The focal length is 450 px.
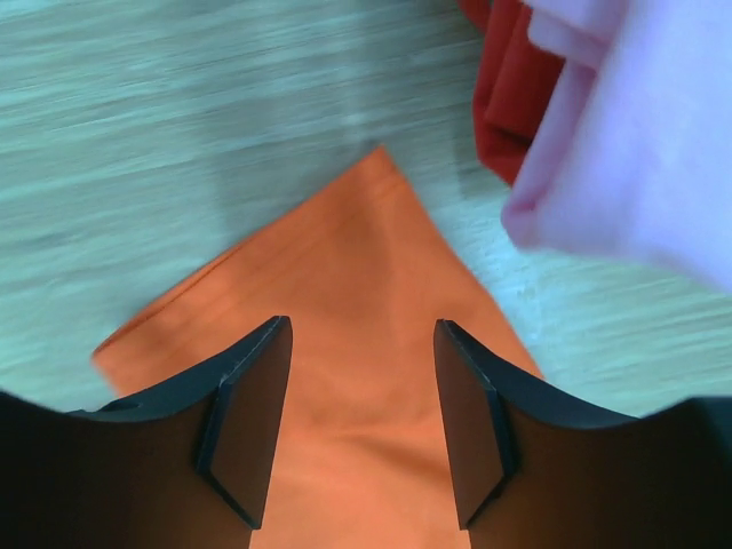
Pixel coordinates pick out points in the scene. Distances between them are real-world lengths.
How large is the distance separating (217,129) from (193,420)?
0.140 m

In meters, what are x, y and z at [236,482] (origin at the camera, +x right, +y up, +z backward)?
(-0.026, -0.041, -0.088)

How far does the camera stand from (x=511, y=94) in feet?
0.376

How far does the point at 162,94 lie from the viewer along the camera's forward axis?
0.173 meters

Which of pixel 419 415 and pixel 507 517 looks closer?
pixel 507 517

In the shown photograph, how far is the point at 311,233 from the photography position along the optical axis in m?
0.189

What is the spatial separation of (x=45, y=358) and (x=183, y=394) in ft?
0.543

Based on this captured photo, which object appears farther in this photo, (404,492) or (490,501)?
(404,492)

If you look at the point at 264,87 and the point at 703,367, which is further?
the point at 703,367

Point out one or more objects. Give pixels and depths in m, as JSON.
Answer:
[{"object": "red t-shirt", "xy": [515, 92], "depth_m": 0.114}]

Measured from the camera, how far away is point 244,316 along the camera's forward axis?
19.7 cm

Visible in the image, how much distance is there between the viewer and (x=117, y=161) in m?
0.179

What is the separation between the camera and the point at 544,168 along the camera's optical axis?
100 mm

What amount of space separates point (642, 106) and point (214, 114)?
0.496ft

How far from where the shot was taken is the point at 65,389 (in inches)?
8.05

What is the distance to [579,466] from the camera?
51 millimetres

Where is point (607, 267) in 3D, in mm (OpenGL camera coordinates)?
(107, 3, -197)

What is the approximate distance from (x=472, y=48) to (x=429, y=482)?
0.199 meters
